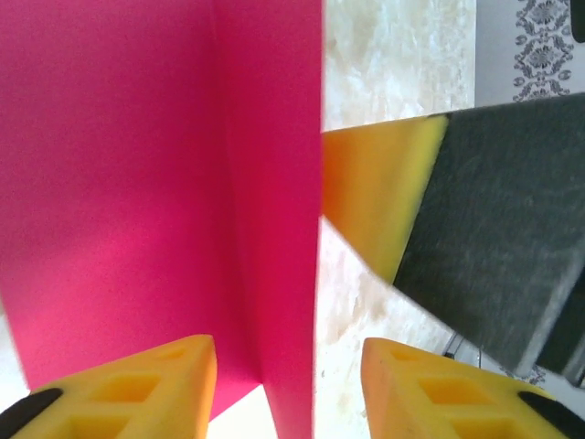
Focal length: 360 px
**Question:** Depth of point (230, 69) from the viewer in centimeters? A rough figure will do.
**Answer:** 15

**Question:** Depth of point (196, 131) from the viewer in centimeters? A rough figure will do.
**Answer:** 15

**Question:** Depth of point (189, 92) from the viewer in centimeters? A rough figure will do.
**Answer:** 15

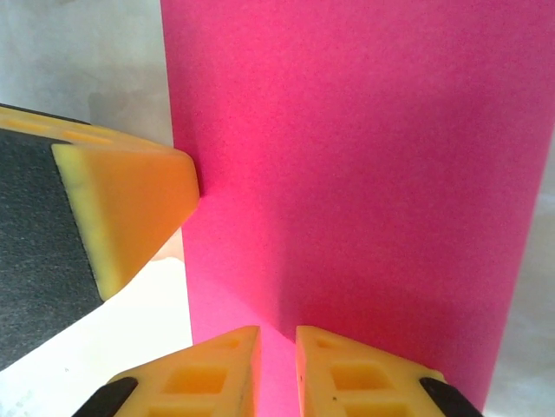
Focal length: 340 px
**Question:** Depth of point (153, 263) from the viewer in centimeters? A rough figure will do.
**Answer:** 12

**Question:** Depth of point (361, 345) from the viewer in centimeters? A rough figure will do.
**Answer:** 8

**Question:** Depth of point (300, 342) from the viewer in centimeters? A rough figure will do.
**Answer:** 8

